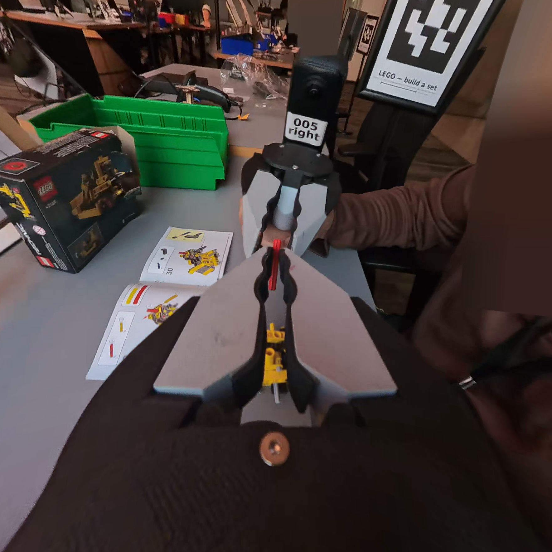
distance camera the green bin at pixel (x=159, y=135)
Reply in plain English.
Measured from the camera, the green bin at pixel (x=159, y=135) is 16.1 in away.
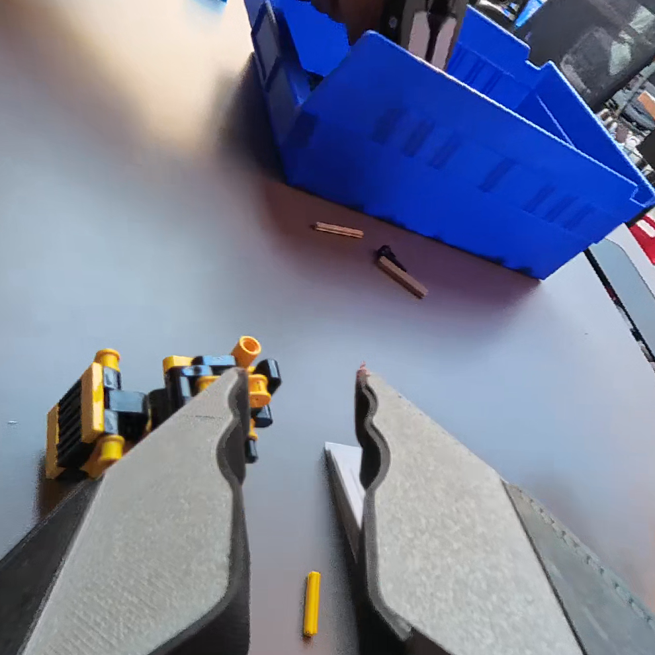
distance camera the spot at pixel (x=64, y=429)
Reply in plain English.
Measured from the camera, the spot at pixel (x=64, y=429) is 6.2 in away.
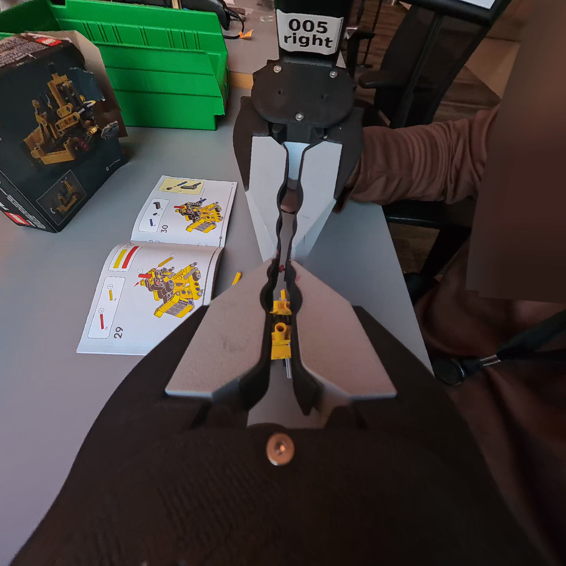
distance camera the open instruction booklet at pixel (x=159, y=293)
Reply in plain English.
Measured from the camera, the open instruction booklet at pixel (x=159, y=293) is 8.3 in away.
